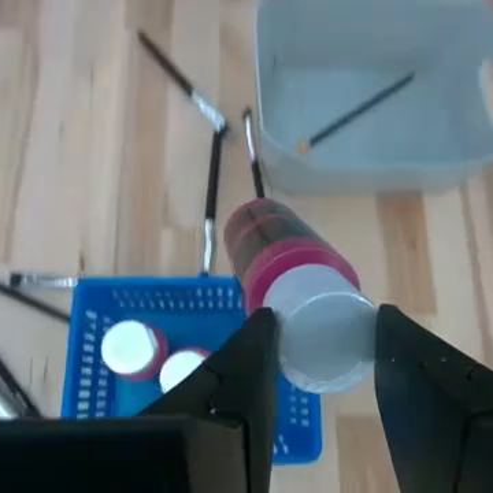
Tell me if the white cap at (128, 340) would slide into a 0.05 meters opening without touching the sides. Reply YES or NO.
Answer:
YES
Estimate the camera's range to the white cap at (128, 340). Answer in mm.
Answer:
approximately 229 millimeters
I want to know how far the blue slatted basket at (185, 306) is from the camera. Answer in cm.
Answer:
approximately 32 centimeters
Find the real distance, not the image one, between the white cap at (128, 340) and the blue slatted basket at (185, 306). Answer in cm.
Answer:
approximately 9 centimeters
